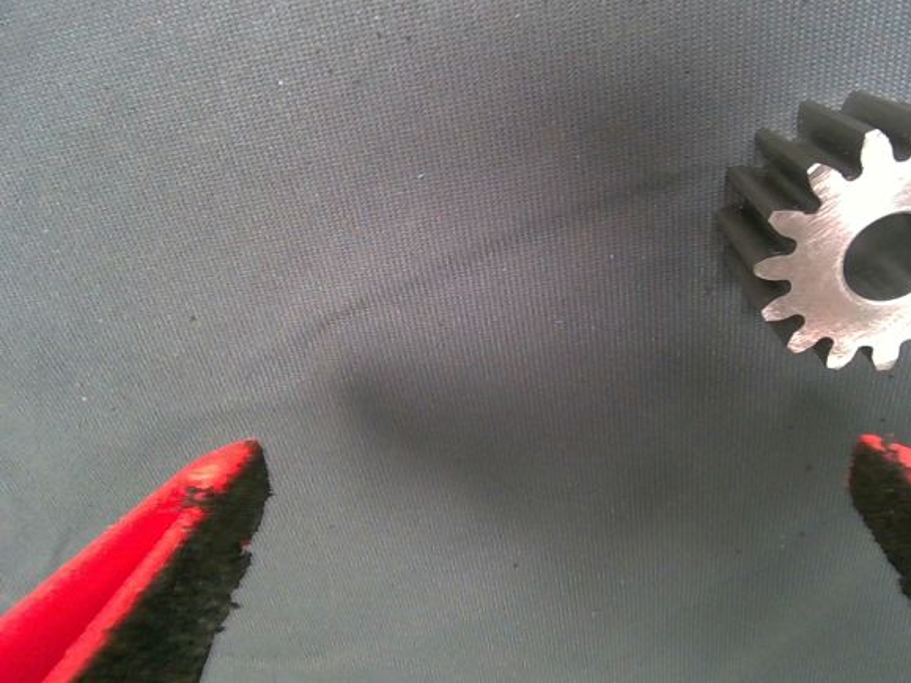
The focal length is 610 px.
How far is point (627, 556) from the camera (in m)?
0.16
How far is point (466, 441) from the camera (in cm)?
14.3
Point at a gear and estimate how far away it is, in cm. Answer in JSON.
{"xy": [886, 254], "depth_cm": 9.9}
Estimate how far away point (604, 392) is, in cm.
13.4
